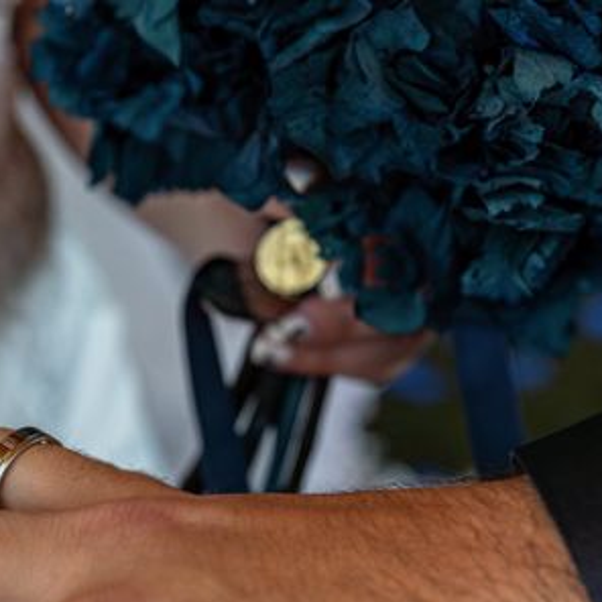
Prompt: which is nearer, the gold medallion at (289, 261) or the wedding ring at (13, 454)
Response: The wedding ring.

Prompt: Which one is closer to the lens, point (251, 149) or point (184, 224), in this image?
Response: Point (251, 149).

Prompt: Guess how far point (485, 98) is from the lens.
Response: 22.0 in.

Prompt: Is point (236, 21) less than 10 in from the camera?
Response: No.

